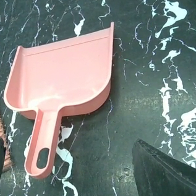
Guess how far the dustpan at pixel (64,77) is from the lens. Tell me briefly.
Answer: Looks like 31.8 cm.
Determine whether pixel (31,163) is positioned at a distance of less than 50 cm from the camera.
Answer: Yes
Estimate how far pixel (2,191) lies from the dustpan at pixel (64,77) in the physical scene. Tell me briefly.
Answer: That's roughly 16.2 cm.
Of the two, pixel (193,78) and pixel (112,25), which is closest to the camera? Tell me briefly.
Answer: Closer: pixel (193,78)
